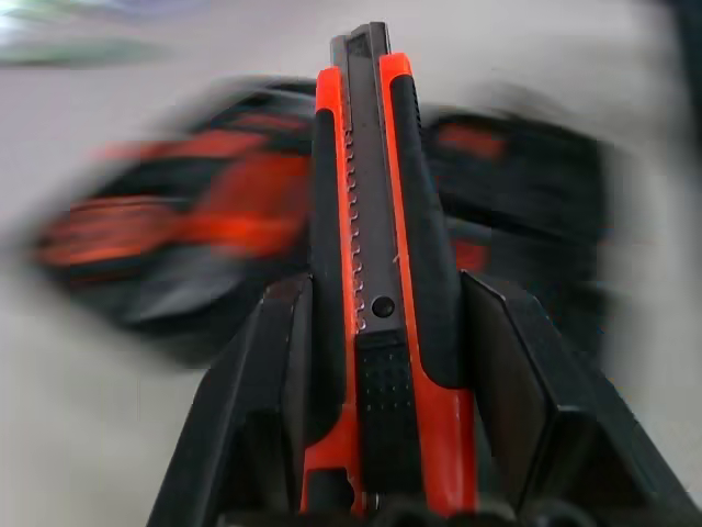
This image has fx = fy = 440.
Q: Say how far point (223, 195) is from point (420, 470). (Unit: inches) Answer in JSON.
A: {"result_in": 7.8}
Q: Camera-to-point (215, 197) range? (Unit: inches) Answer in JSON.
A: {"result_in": 9.4}
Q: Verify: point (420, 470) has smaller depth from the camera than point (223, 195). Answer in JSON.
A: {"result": true}
